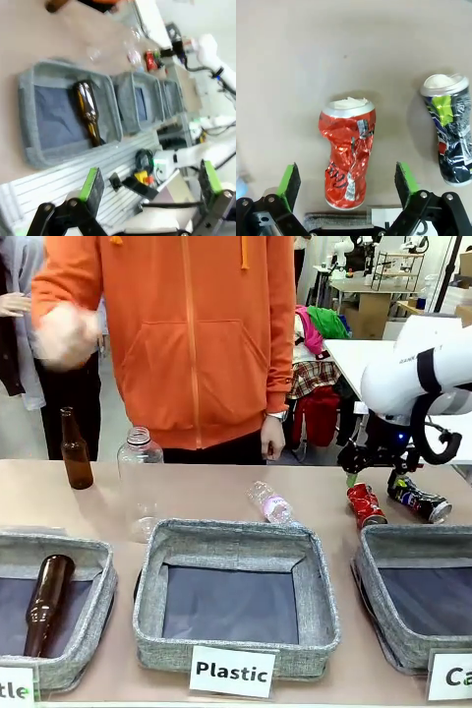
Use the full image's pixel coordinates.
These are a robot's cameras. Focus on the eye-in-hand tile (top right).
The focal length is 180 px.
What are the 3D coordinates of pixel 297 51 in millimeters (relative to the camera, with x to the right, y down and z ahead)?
(-62, -74, 183)

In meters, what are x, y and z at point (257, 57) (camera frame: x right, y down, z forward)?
(-0.114, -0.073, 0.183)

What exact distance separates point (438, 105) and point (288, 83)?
0.535 feet

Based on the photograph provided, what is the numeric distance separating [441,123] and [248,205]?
0.174 metres

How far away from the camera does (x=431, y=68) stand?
0.623 feet

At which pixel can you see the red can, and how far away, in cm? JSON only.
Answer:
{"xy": [348, 157], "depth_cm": 18.1}

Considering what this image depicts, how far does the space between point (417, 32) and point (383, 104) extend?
0.094 m

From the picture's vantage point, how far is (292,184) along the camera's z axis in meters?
0.115

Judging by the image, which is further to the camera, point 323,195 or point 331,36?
point 323,195

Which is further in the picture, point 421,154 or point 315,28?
point 421,154

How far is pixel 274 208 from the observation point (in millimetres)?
83

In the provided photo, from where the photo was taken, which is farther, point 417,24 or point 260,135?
point 260,135

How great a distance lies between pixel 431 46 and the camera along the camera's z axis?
0.593 ft

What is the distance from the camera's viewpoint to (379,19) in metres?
0.172

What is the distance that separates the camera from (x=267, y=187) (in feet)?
0.817

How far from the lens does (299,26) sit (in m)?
0.173

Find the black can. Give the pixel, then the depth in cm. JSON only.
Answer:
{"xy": [448, 130], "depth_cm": 16.9}

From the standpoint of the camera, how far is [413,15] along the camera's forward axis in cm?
16.9

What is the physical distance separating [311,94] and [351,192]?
4.78 inches
